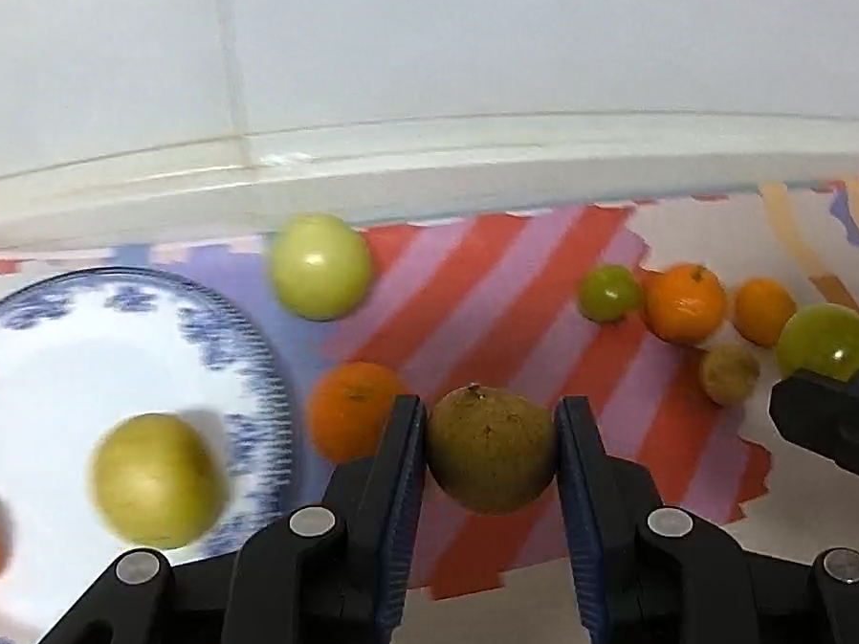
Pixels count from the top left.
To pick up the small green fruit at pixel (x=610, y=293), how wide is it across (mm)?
31
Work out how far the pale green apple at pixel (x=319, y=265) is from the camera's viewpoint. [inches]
10
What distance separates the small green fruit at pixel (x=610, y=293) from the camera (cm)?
27
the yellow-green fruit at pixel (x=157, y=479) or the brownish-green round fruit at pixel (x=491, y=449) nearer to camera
brownish-green round fruit
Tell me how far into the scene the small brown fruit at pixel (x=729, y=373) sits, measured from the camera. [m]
0.24
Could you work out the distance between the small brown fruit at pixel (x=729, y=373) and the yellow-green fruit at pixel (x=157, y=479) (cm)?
22
